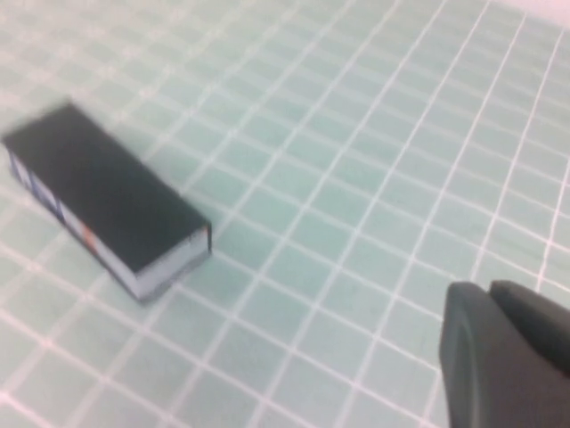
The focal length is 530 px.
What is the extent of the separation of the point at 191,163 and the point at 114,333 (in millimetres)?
172

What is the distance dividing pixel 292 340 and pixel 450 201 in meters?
0.205

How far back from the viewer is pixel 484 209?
0.483 m

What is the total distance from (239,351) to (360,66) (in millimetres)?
369

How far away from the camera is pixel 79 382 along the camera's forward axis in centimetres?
34.8

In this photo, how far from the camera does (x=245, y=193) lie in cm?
46.5

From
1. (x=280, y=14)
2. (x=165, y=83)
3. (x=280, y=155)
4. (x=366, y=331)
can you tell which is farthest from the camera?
(x=280, y=14)

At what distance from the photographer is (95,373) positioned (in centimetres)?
35.3

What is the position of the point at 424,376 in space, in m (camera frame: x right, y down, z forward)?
(0.102, 0.109, 0.374)

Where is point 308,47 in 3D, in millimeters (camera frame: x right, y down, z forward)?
(36, -197, 614)

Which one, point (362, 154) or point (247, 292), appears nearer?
point (247, 292)

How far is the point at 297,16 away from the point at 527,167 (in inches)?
12.56

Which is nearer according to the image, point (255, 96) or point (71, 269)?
point (71, 269)

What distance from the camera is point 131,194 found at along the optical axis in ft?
1.316

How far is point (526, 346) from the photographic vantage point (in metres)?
0.082

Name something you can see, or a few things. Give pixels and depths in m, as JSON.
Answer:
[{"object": "case", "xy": [102, 199], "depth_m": 0.395}]

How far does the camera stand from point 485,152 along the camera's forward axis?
0.533m

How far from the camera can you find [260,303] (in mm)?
397
